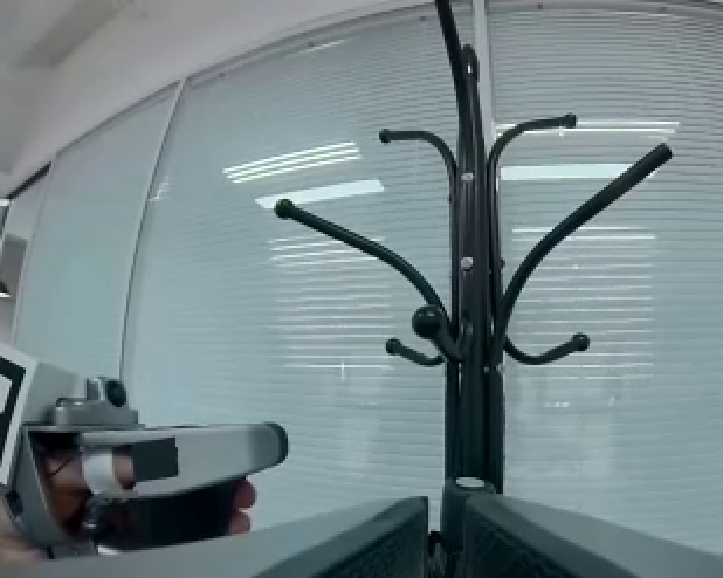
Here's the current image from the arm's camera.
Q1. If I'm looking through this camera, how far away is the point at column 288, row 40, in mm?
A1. Roughly 1323mm.

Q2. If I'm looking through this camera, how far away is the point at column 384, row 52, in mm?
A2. Roughly 1096mm.

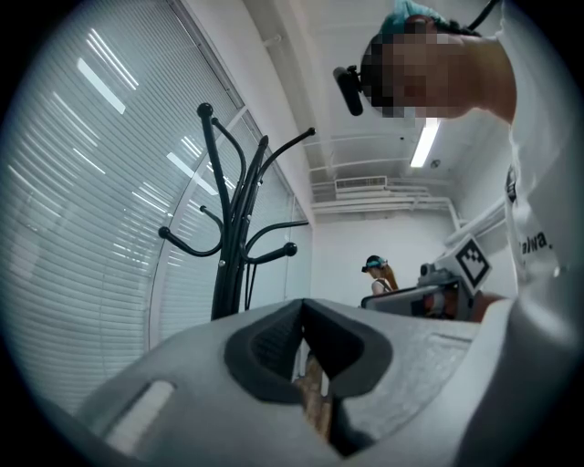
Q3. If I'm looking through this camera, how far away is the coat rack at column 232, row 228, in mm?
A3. Roughly 272mm.

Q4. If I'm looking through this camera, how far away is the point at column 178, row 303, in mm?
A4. Roughly 453mm.

